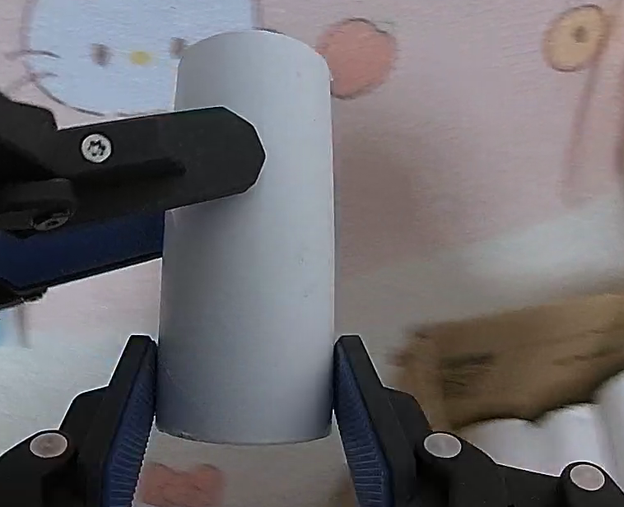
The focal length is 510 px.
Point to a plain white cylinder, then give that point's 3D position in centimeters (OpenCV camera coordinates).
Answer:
(249,237), at (-1.4, -0.4, 11.6)

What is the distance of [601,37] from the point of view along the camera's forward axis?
33.5 cm

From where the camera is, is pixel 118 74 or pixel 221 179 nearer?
pixel 221 179

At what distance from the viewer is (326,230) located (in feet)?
0.422

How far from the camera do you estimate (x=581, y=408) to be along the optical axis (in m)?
0.221

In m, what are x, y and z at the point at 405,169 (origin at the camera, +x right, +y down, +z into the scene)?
(0.081, -0.071, 0.425)

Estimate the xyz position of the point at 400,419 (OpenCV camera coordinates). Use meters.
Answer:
(0.018, 0.032, 0.093)

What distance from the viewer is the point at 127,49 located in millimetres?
328

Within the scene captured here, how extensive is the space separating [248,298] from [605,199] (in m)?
0.406

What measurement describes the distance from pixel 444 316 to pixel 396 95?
0.636 feet

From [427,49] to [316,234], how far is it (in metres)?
0.307

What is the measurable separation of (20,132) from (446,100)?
0.374 m

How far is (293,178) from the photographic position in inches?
4.84

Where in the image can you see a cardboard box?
[606, 318]

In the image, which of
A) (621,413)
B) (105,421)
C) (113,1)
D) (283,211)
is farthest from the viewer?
(113,1)

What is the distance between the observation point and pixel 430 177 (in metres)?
0.425

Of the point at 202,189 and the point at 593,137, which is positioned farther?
the point at 593,137

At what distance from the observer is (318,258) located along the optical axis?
0.123 m

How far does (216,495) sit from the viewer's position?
12.58 inches
